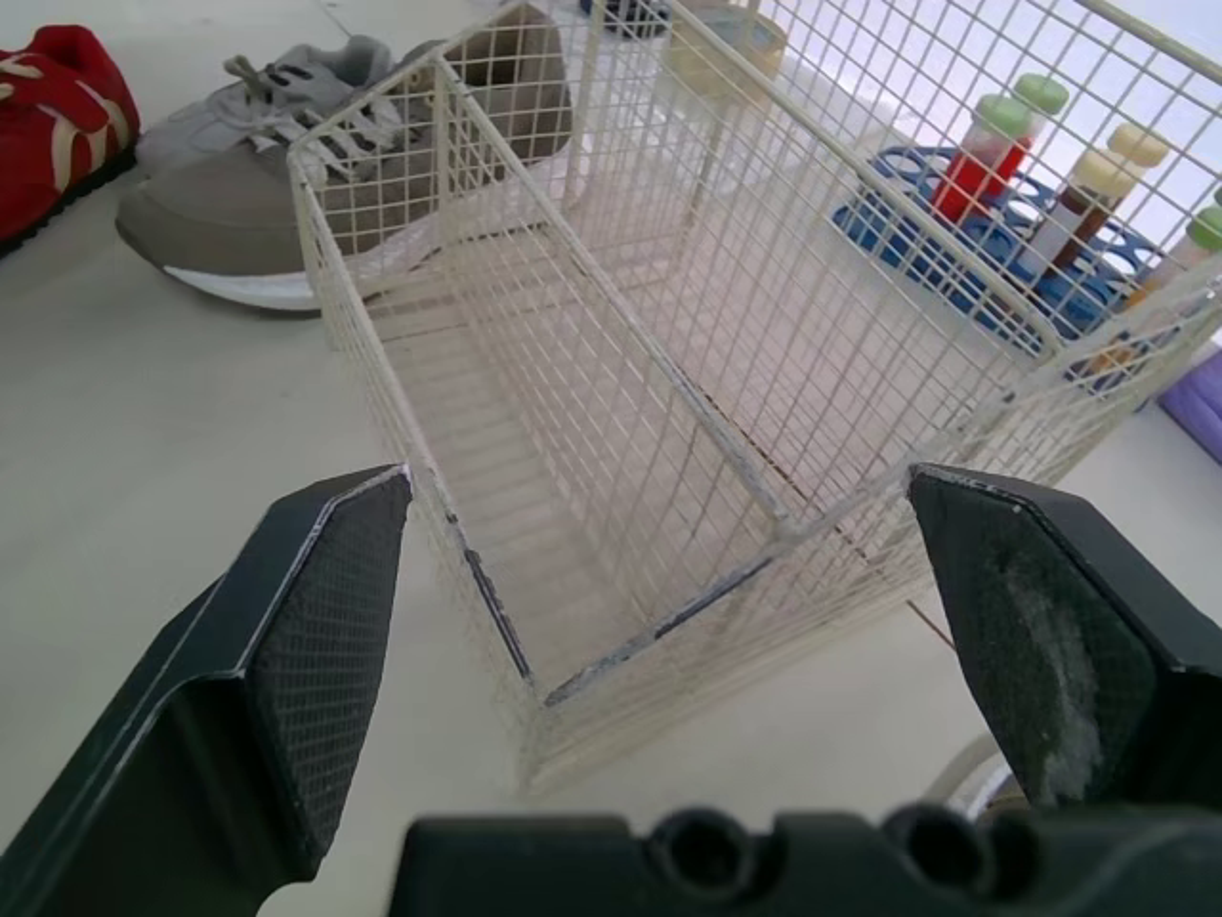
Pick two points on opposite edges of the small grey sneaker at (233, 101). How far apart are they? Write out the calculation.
True span ≈ 14.0 cm
Opposite edges: (143, 135), (383, 46)
Apparent span = √((383 − 143)² + (135 − 46)²) = 256 px
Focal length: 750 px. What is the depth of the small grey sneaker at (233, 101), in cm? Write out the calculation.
Depth = focal length × true span ÷ apparent span = 750 × 14.0 ÷ 256 = 41.0 cm
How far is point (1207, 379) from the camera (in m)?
0.408
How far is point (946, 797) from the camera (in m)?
0.278
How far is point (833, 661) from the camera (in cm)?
30.6
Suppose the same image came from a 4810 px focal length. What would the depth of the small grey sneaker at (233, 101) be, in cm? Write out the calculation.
Depth = focal length × true span ÷ apparent span = 4810 × 14.0 ÷ 256 = 263.0 cm
